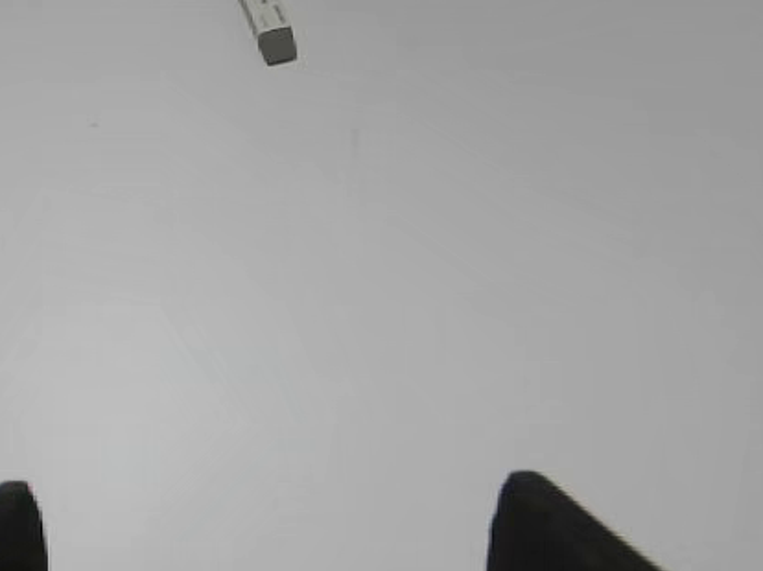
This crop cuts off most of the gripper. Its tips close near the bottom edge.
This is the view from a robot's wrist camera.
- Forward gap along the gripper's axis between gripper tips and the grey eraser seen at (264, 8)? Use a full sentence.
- Along the tool axis, the grey eraser seen at (264, 8) sits beyond the tool tip by 0.355 metres.
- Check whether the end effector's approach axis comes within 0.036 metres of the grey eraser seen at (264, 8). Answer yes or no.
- no
